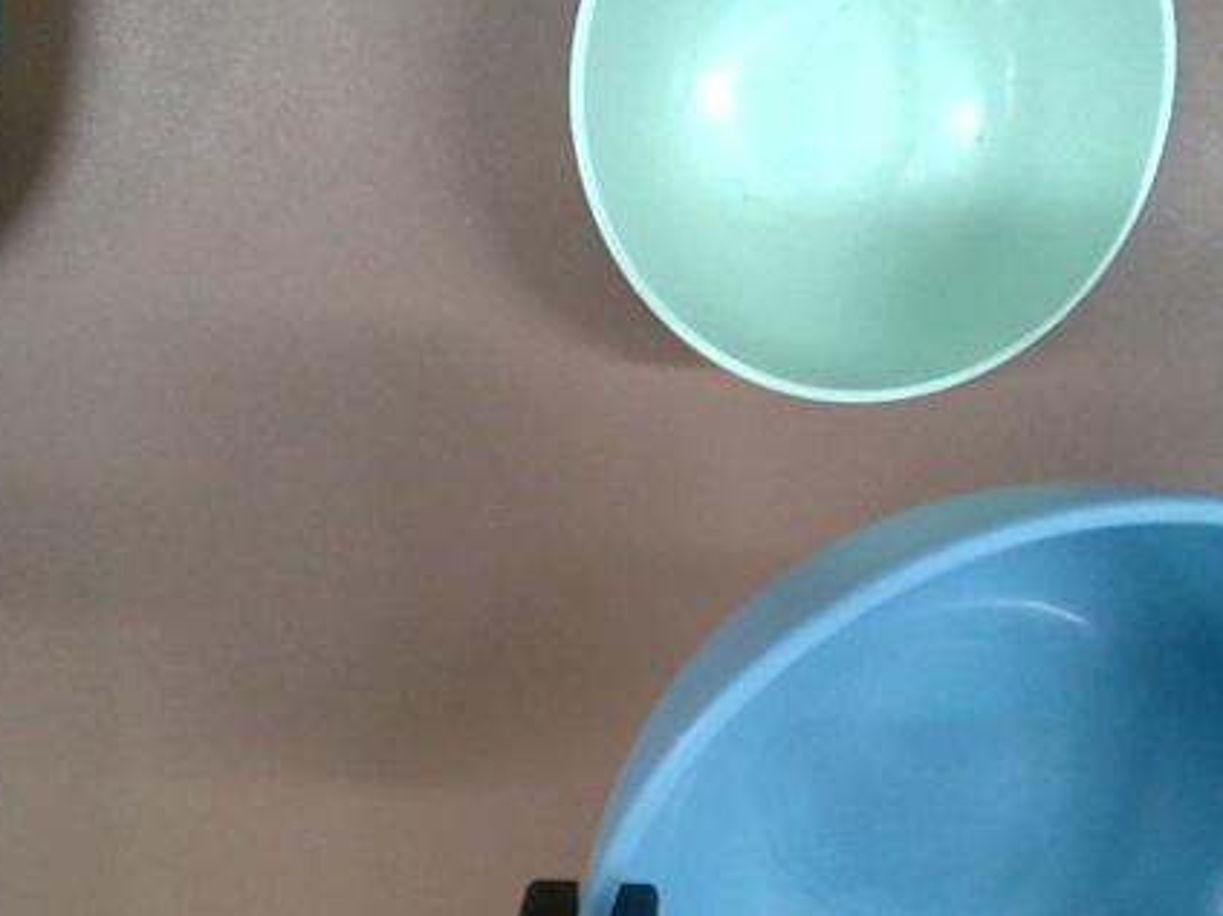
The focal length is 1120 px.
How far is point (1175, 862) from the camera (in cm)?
18.6
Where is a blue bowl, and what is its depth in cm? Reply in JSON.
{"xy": [1129, 804], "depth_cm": 18.8}
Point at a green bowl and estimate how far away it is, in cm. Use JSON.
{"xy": [871, 88], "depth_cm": 29.0}
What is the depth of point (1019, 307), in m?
0.27
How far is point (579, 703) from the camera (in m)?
0.35
